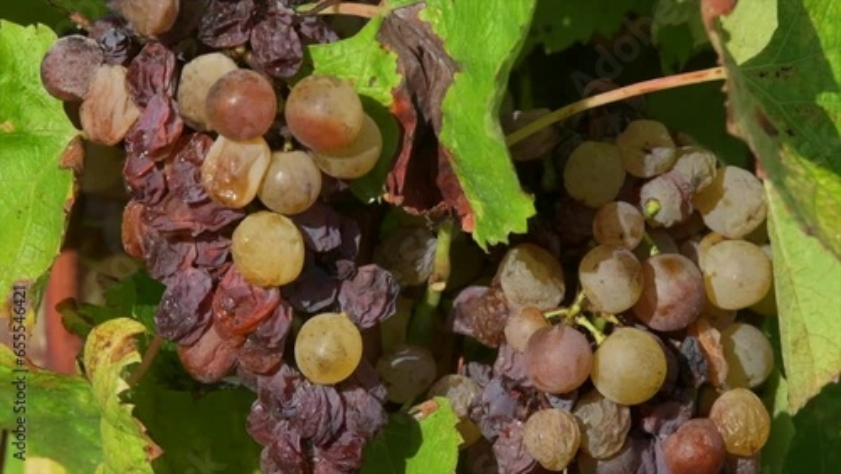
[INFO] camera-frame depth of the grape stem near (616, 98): 0.420 meters
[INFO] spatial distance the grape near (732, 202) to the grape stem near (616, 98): 0.036 meters
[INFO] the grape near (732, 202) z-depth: 0.436 meters
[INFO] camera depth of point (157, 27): 0.397 meters
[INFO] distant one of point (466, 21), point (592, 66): point (592, 66)
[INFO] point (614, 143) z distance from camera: 0.431 meters
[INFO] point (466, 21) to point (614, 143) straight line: 0.048 meters
